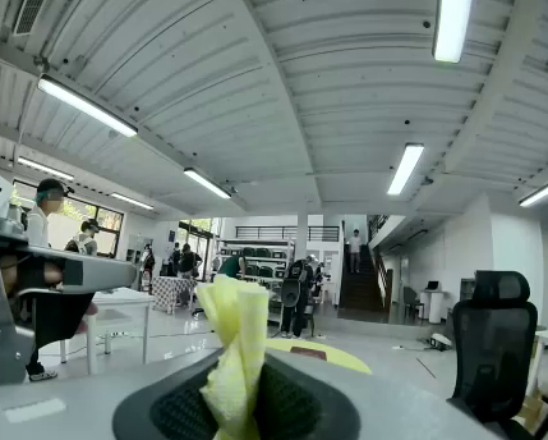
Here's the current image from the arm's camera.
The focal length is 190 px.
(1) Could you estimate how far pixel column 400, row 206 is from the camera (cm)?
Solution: Roughly 398.0 cm.
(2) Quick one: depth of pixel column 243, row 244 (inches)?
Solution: 174.1 in or so.
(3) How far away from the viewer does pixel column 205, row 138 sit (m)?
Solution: Roughly 2.597 m from the viewpoint.
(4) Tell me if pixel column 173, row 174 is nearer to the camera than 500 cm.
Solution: Yes
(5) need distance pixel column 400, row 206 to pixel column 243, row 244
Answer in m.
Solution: Around 3.629 m, point to point.
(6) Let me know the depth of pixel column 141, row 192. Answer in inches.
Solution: The camera is 155.0 in from pixel column 141, row 192.
